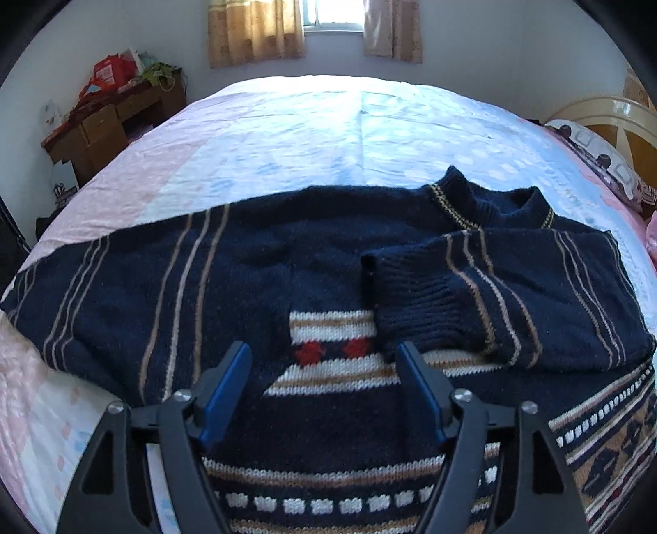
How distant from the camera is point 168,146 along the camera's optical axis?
1.154ft

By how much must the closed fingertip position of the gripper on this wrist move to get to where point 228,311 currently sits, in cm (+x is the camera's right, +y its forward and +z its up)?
(-5.7, 1.5, 1.6)

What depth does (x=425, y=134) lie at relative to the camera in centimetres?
34.7

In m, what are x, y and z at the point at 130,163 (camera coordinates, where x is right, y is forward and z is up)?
(-0.355, 0.329, 0.218)

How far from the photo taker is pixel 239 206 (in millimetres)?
204

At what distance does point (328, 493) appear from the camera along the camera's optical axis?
0.08 meters

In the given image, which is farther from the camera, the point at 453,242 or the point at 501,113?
the point at 501,113

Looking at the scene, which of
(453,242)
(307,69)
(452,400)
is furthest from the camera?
(307,69)

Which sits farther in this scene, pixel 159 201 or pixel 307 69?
pixel 307 69

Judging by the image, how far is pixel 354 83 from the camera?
0.65 metres

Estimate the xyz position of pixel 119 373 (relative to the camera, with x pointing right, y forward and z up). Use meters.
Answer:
(-0.128, 0.113, -0.059)

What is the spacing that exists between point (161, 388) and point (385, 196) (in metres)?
0.21

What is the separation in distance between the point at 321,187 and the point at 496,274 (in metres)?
0.15

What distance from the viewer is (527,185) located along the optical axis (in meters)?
0.27

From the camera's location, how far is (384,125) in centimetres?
36.4

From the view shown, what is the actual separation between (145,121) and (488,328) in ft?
7.39

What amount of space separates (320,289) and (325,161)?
189 mm

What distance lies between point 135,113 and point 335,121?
5.647 ft

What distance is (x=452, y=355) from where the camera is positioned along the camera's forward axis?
0.405 feet

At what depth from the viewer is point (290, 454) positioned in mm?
95

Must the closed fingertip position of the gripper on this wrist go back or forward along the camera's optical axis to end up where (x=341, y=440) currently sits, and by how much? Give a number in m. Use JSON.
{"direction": "back", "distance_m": 0.032}

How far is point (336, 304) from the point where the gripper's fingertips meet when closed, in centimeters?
2.7

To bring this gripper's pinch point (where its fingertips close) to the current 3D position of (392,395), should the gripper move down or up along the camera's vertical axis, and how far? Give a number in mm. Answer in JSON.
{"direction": "down", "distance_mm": 22}

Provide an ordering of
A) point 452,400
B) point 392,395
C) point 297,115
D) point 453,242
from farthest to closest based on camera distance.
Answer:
1. point 297,115
2. point 453,242
3. point 392,395
4. point 452,400

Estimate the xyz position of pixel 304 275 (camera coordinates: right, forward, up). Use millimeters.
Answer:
(-11, 159, 3)

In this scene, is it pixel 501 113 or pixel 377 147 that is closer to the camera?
pixel 377 147

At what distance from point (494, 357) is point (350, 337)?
90mm
